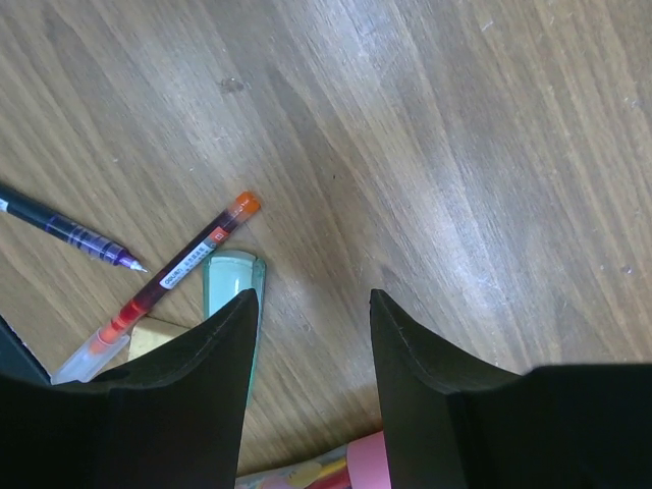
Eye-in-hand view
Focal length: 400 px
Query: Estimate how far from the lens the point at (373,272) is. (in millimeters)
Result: 186
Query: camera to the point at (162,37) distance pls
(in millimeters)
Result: 159
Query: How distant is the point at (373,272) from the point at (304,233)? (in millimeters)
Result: 37
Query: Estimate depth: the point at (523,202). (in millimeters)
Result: 173
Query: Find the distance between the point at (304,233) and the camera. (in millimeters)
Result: 181
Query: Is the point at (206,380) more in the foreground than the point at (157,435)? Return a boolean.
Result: false
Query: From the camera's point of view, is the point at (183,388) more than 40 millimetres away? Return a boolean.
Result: true
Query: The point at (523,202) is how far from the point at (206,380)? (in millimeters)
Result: 149
